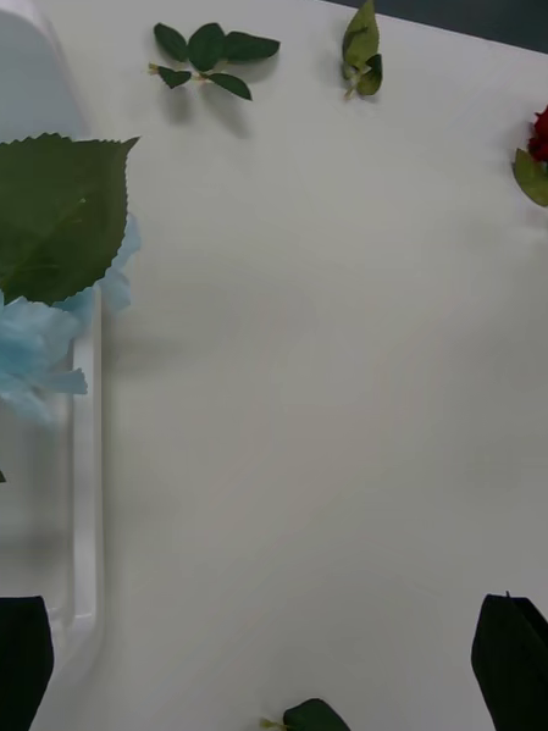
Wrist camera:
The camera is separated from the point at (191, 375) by 15in.
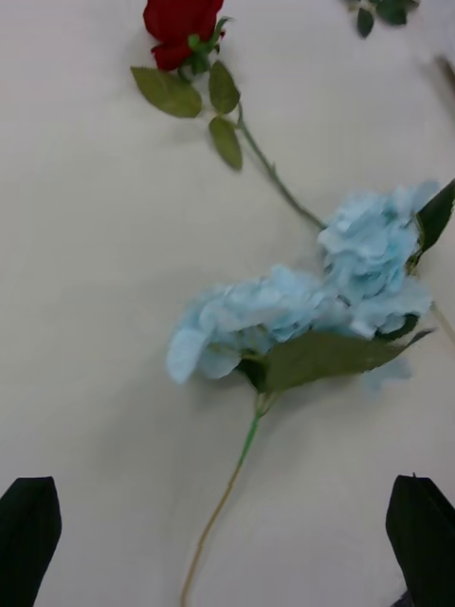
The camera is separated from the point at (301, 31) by 18in.
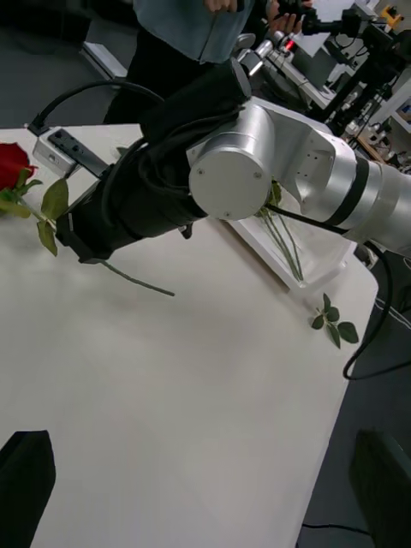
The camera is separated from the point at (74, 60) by 92in.
